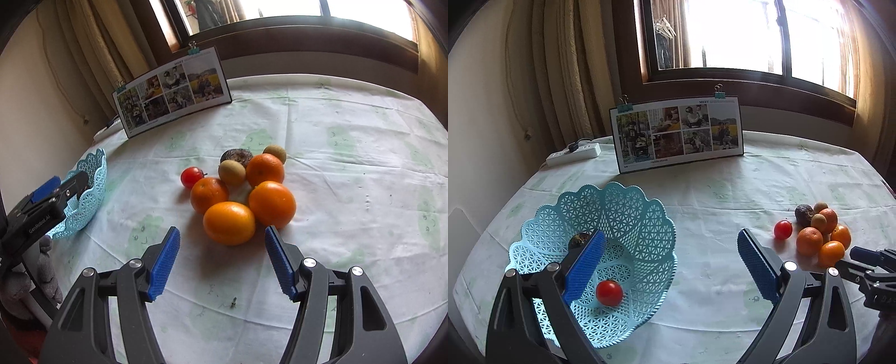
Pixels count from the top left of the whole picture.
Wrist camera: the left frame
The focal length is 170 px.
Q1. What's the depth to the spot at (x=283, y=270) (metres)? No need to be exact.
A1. 0.08 m

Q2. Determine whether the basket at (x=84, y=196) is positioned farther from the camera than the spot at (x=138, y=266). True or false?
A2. true

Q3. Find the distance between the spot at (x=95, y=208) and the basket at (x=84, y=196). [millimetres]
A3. 52 mm

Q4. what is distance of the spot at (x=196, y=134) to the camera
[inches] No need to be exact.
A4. 12 in

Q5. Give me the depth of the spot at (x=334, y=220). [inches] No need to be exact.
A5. 5 in

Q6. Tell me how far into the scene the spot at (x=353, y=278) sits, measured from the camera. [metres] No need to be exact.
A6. 0.05 m

